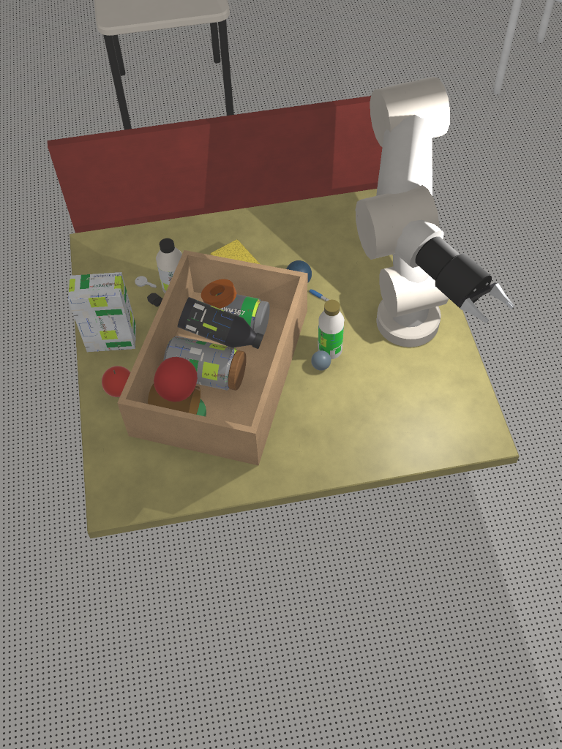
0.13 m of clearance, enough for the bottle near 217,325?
Yep
